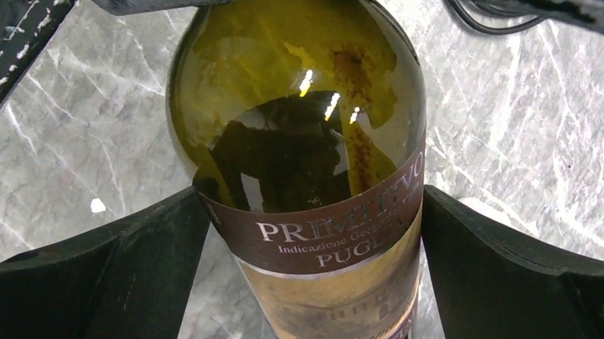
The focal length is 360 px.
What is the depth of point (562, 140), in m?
0.350
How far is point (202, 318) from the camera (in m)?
0.281
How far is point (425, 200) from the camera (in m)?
0.134
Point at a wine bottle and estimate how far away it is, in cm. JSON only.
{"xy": [296, 96], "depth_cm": 7.9}
